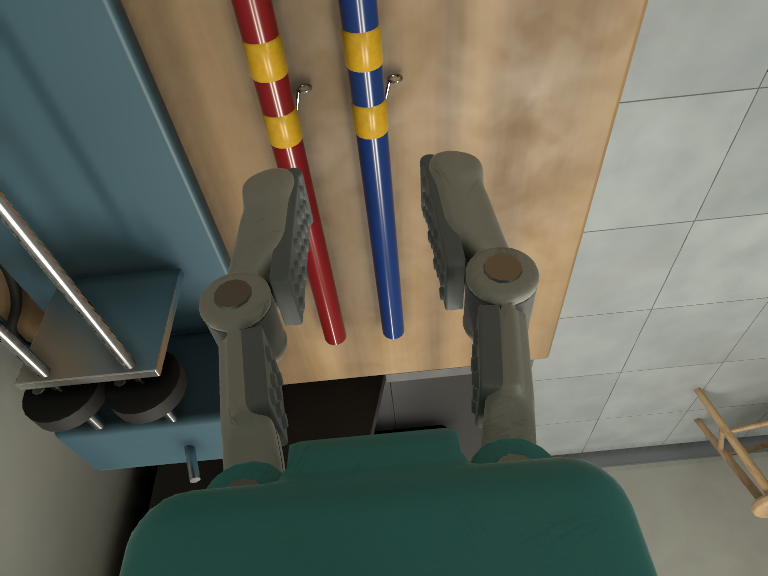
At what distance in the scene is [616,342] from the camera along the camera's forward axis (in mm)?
1873

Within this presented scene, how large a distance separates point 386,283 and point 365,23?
0.152 m

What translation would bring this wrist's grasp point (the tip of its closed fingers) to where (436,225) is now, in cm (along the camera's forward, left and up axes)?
(-1.1, -1.5, -0.3)

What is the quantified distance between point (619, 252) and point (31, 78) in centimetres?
153.7

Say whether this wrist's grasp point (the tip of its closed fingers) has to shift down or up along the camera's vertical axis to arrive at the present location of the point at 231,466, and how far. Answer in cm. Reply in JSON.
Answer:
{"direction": "down", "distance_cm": 4.0}

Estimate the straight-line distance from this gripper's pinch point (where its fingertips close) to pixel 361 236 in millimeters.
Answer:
192

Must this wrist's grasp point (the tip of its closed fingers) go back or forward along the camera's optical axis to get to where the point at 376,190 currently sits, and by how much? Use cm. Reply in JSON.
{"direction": "forward", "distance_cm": 14.8}

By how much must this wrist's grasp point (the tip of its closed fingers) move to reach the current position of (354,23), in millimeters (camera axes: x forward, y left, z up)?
(87, 7, 86)

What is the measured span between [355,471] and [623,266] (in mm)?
1664

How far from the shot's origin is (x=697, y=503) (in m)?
2.399

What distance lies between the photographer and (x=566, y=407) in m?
2.217

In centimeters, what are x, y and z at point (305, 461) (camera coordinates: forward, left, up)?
(6.6, 1.0, -2.1)

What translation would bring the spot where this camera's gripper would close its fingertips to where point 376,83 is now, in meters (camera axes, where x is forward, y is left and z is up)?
(0.107, -0.001, 0.070)

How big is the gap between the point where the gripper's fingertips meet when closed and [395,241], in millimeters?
181

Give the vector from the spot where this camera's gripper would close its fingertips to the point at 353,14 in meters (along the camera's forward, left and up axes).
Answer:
(0.084, 0.008, 0.088)

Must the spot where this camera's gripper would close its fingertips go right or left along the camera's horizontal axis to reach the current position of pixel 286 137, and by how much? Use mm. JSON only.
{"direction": "left", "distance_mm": 40}

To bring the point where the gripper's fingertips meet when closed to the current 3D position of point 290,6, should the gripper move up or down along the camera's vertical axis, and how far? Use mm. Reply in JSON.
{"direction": "up", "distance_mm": 96}

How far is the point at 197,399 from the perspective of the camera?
0.311m

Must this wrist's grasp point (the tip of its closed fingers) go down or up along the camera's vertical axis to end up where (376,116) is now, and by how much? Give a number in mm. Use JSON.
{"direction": "up", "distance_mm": 60}

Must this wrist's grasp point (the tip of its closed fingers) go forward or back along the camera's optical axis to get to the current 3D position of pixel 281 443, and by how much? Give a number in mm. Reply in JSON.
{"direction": "back", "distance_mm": 27}
